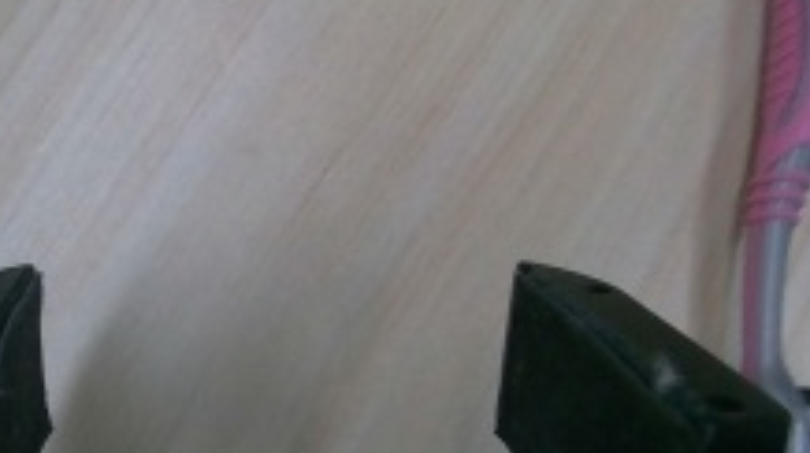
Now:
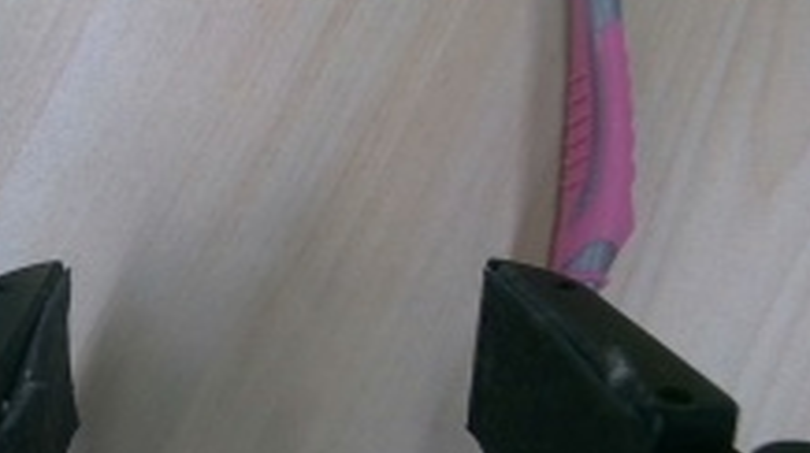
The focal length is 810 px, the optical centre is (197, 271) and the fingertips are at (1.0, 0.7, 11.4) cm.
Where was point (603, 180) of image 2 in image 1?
out of view
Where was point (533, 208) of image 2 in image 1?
[731, 123]
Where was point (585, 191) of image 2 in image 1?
[791, 99]
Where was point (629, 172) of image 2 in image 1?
out of view
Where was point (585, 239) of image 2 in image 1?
[792, 141]
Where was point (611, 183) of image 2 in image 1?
out of view
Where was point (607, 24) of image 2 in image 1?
out of view
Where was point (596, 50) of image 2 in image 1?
out of view
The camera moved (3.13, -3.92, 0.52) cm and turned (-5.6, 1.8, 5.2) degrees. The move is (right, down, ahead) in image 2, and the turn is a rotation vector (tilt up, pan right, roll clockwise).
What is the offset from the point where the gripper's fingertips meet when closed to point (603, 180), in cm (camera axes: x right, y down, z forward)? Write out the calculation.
In image 1: out of view, so can't triangulate
Estimated depth ≈ 13.2 cm
Right of the camera = (x - centre x) × depth / focal length = (603 - 197) × 13.2 / 810 = 6.6 cm
Down from the camera = (y - centre y) × depth / focal length = (180 - 271) × 13.2 / 810 = -1.5 cm
Offset = (right, down, depth) - fingertips = (6.6, -1.5, 13.2) - (1.0, 0.7, 11.4) = (5.6, -2.2, 1.8) cm
Between the fingers? no
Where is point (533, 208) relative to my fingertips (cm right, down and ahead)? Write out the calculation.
In image 1: (731, 123)
Lens distortion: small
Corrected for the turn = (731, 123) rotated by (5.6, -1.8, -5.2) degrees = (689, -4)
Shift in y = -4 - 208 = -212 px
Pixels from centre = -4 - 271 = -275 px
Depth = (focal length × move down - pixels from centre × move ahead) / shift = (810 × (-3.92) - (-275) × 0.52) / (-212) = (-3175.2 - (-143)) / (-212) = -3032.2 / (-212) = 14.3 cm
Right of the camera = (x - centre x) × depth / focal length = (533 - 197) × 14.3 / 810 = 5.9 cm
Down from the camera = (y - centre y) × depth / focal length = (208 - 271) × 14.3 / 810 = -1.1 cm
Offset = (right, down, depth) - fingertips = (5.9, -1.1, 14.3) - (1.0, 0.7, 11.4) = (4.9, -1.8, 2.9) cm
Between the fingers? no
